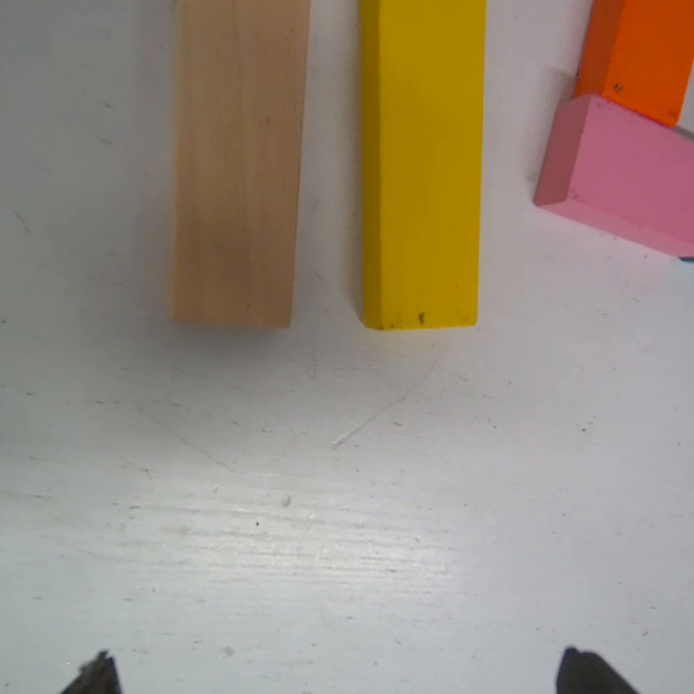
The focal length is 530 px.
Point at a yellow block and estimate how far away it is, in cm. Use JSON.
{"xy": [421, 124], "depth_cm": 13.4}
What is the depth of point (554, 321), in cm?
16.8
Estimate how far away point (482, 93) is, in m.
0.137
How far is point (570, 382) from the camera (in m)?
0.175
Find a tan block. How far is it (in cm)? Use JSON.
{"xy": [241, 116], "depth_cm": 12.2}
